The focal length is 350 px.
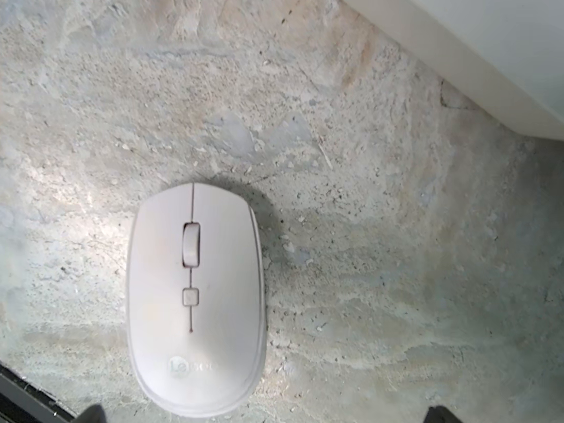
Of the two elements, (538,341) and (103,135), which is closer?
(103,135)

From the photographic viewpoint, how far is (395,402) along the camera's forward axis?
0.584ft

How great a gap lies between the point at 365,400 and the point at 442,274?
71mm

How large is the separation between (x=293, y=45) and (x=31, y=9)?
115mm

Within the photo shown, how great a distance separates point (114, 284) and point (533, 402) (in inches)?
8.67

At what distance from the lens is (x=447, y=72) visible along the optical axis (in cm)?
15.3

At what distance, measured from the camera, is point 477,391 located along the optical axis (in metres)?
0.181

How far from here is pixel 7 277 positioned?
6.14 inches

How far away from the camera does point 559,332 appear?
0.595 feet

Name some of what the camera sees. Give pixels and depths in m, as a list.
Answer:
- round white mouse (197, 299): 0.135 m

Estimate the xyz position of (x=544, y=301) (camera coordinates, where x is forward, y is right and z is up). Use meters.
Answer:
(0.179, 0.129, -0.042)

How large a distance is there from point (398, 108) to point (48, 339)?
0.196m

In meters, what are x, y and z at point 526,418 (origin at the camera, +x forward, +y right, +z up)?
(0.185, 0.127, -0.101)

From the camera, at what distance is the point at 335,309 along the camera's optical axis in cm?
17.1

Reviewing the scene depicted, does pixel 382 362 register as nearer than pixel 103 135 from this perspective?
No

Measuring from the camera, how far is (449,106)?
0.167m

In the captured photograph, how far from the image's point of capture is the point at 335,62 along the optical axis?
16.1 centimetres

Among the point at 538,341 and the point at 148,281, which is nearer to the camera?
the point at 148,281
